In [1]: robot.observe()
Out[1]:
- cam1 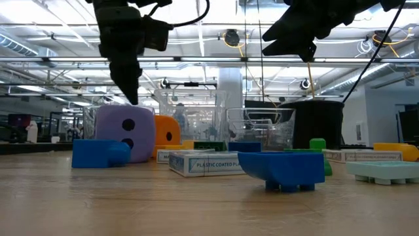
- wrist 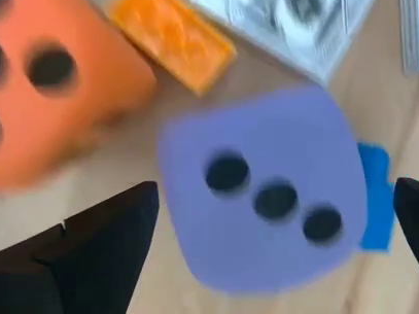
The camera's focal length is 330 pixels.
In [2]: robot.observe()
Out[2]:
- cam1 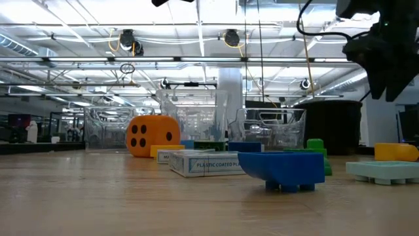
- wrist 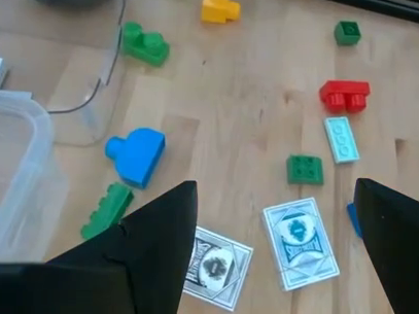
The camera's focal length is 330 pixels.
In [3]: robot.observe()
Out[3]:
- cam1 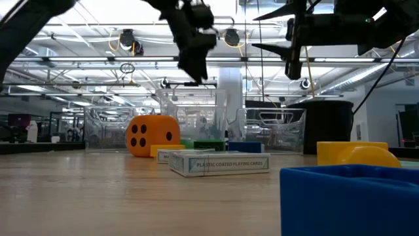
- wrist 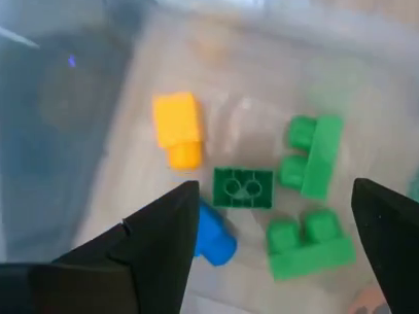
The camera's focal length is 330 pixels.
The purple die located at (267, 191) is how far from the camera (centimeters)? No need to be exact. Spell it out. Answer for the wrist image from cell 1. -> thirteen centimetres
